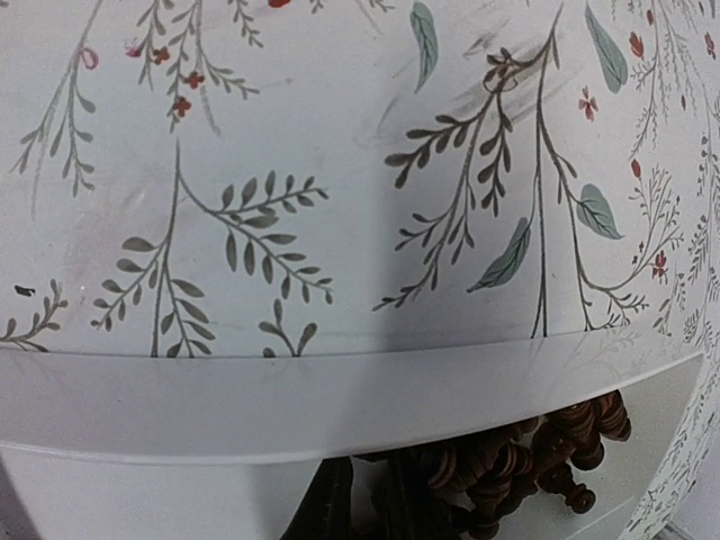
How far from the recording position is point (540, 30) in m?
0.09

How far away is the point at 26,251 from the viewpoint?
0.214 feet

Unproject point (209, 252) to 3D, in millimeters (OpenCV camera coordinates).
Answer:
(-34, -3, 80)

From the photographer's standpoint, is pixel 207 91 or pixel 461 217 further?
pixel 461 217

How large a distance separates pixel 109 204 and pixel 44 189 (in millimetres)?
18

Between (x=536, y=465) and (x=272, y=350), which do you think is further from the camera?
(x=536, y=465)

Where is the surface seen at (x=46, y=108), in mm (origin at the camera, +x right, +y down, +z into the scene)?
(-70, -35, 60)

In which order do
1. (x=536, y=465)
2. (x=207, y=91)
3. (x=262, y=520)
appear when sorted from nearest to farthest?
(x=207, y=91) → (x=262, y=520) → (x=536, y=465)

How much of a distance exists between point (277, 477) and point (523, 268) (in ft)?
0.31

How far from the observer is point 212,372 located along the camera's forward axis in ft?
0.26

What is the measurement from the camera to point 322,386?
80mm

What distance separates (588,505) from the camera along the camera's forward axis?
0.388ft

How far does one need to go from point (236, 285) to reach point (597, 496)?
174mm

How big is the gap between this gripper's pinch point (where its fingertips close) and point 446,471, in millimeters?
23

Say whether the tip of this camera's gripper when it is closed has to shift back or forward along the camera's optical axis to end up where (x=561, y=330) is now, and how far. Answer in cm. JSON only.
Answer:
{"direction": "forward", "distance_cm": 2.9}

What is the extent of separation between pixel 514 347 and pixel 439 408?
0.05m

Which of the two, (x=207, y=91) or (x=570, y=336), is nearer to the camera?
(x=207, y=91)

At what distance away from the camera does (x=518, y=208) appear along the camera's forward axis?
0.10 meters

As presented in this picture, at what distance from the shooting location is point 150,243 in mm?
76

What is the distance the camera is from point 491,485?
0.341 feet

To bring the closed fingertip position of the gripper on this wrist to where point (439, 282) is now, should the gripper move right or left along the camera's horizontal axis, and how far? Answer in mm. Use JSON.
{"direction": "right", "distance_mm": 19}

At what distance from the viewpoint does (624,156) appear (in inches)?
4.59

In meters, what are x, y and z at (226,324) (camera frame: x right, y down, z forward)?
(-0.031, 0.013, 0.085)

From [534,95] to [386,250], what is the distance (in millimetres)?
65

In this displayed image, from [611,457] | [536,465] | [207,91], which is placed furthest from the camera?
[611,457]

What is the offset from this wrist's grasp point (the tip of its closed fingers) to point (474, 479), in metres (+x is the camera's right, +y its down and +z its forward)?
(0.032, 0.010, 0.004)
